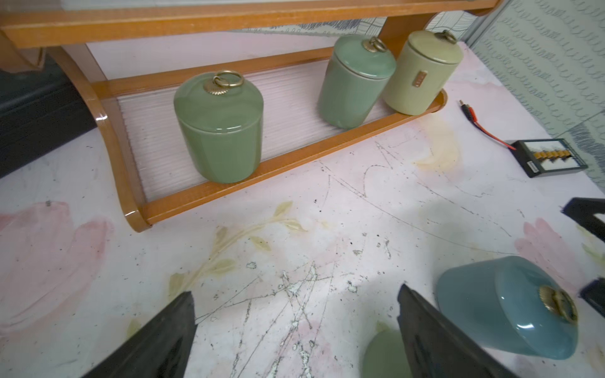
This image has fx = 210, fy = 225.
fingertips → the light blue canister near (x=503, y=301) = 197 mm
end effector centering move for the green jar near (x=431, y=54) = 177 mm to the right, 105 mm up
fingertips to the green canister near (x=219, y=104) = 64 mm to the left, 64 mm up, 119 mm forward
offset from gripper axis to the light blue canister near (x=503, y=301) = 173 mm to the right, 76 mm down
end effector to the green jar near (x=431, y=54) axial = 261 mm
